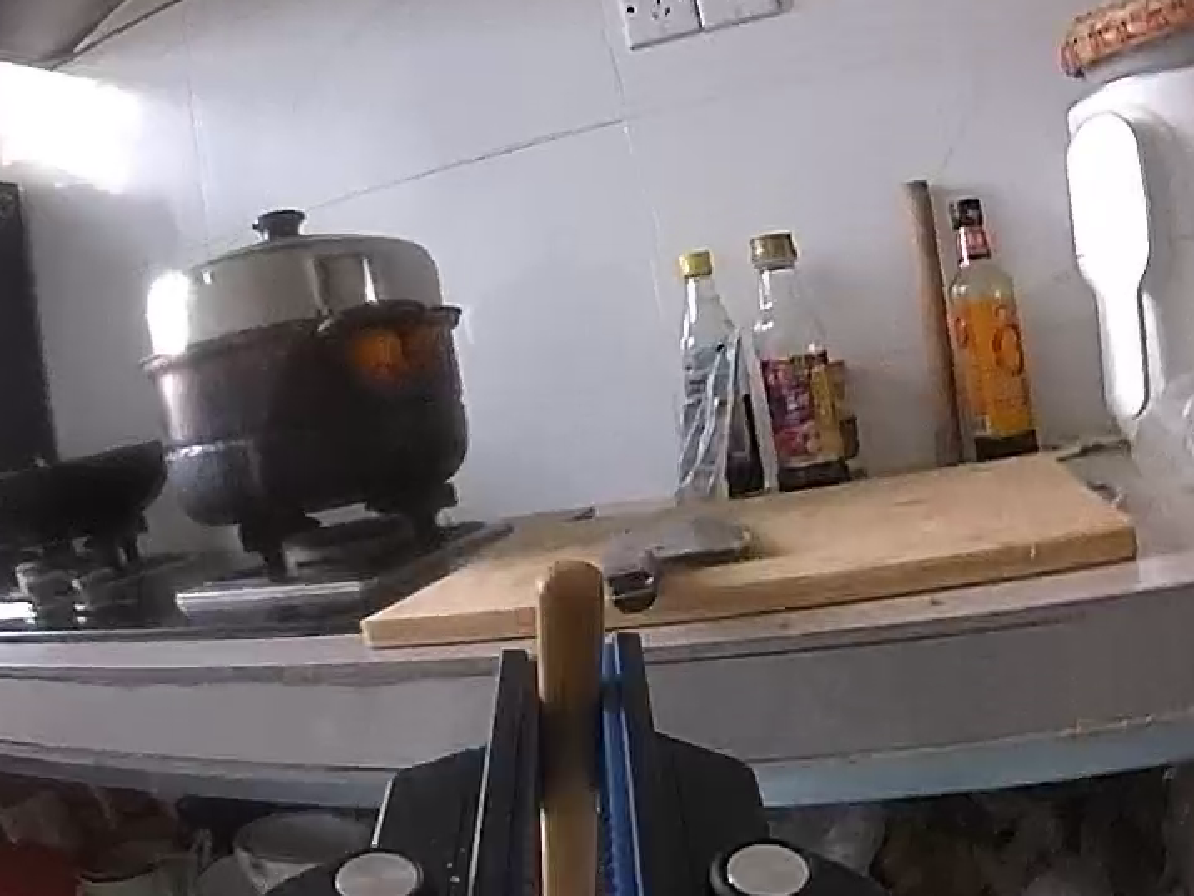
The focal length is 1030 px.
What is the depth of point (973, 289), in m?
0.905
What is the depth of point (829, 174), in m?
1.006
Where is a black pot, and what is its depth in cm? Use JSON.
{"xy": [289, 421], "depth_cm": 77.0}
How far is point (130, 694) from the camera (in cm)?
66.1
